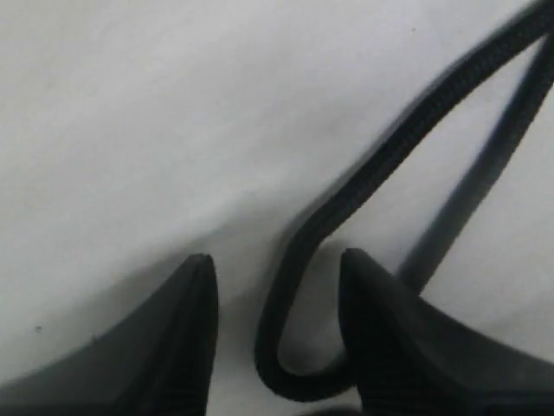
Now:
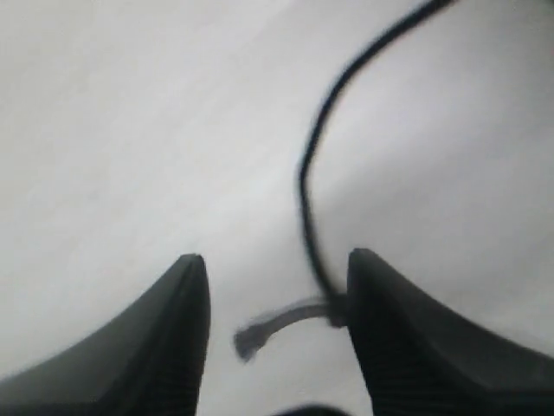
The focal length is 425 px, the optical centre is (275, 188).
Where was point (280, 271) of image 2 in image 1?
out of view
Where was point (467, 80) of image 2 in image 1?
out of view
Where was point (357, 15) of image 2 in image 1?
out of view
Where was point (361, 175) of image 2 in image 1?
out of view
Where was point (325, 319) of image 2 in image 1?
out of view
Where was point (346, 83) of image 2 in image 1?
out of view
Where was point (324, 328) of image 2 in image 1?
out of view
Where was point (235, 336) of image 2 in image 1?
out of view
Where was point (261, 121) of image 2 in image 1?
out of view
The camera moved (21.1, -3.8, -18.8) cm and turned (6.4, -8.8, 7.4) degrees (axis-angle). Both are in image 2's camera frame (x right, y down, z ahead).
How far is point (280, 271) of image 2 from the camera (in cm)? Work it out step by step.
In image 1: out of view, so can't triangulate
Depth by eye: about 27.9 cm
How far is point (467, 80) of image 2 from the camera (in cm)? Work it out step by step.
In image 1: out of view, so can't triangulate
Depth by eye: about 24.9 cm
